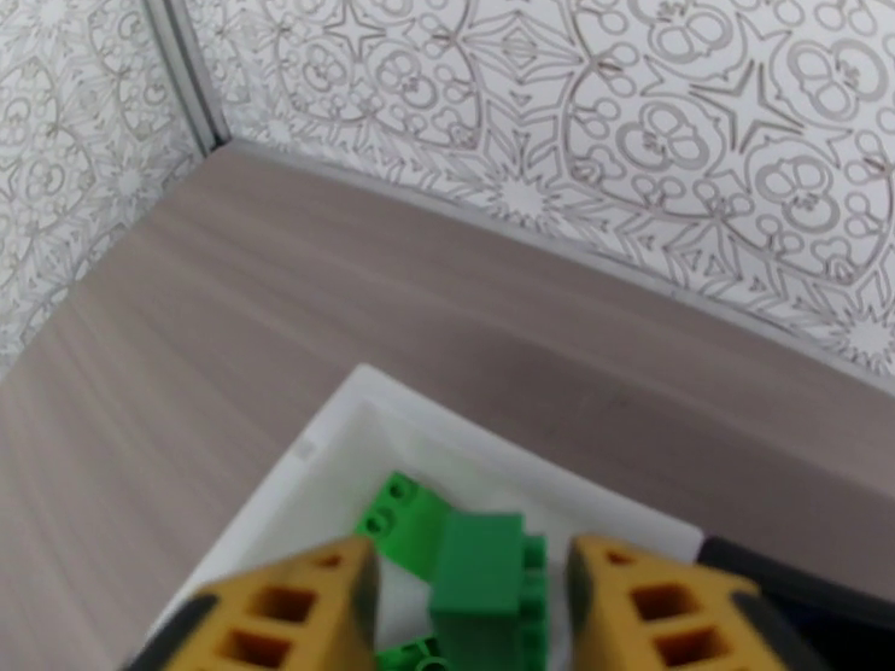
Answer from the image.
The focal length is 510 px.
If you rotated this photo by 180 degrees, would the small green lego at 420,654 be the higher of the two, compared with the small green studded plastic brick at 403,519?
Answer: yes
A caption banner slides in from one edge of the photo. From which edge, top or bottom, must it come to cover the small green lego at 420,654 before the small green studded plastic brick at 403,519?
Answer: bottom
